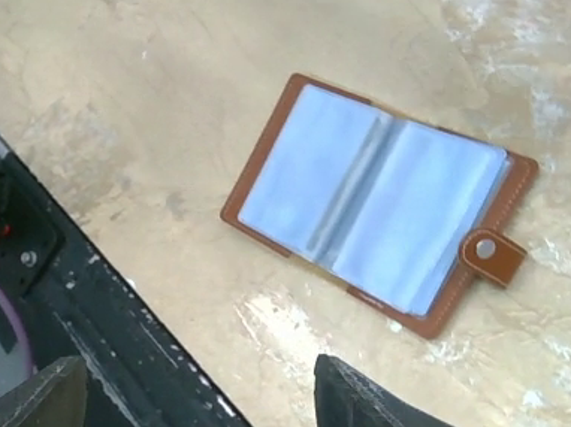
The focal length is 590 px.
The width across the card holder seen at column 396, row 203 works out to 9.8 cm.
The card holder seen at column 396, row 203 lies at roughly 32.2 cm from the camera.
